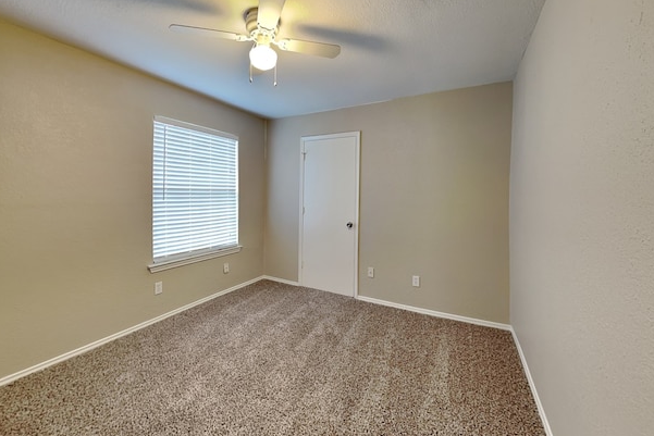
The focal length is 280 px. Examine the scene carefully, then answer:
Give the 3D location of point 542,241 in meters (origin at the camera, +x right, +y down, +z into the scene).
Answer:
(1.25, 0.14, 1.68)

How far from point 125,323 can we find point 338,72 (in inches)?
116

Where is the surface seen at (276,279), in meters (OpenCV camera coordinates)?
(-0.74, 0.91, 4.12)

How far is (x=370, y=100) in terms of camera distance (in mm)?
3271

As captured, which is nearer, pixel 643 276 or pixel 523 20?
pixel 643 276

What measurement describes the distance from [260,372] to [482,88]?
318 cm

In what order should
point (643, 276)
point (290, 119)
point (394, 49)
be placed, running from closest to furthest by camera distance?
point (643, 276) < point (394, 49) < point (290, 119)

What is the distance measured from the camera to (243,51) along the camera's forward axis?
215 cm

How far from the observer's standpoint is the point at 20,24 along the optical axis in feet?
5.94

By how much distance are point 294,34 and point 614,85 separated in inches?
69.6

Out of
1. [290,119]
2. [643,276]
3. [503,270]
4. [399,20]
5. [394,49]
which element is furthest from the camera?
[290,119]

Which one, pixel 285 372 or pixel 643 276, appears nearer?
pixel 643 276

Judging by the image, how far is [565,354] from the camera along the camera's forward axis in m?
1.29

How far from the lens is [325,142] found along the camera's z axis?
367 centimetres

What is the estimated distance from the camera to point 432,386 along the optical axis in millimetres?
1897

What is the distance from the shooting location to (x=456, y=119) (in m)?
2.92

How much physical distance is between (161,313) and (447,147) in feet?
11.1

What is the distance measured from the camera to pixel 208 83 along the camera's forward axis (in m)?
2.75

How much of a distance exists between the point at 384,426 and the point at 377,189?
2.36m

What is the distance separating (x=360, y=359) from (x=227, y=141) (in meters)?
2.88

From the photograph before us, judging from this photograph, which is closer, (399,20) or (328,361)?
(399,20)

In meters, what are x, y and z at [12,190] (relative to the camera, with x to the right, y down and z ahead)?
(-2.09, -0.18, 1.82)

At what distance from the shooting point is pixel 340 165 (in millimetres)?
3592
